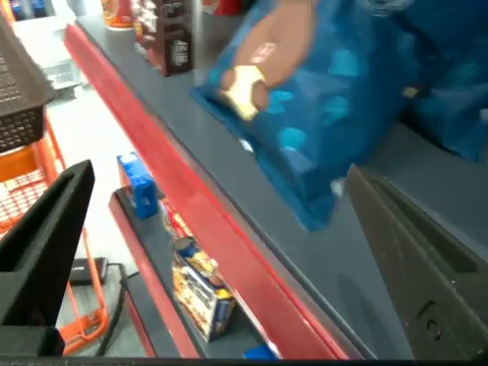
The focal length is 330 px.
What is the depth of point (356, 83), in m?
0.240
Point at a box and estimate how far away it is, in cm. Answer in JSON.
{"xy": [201, 291], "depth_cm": 52.0}
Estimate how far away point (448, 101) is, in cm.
29.4
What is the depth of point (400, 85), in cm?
25.6
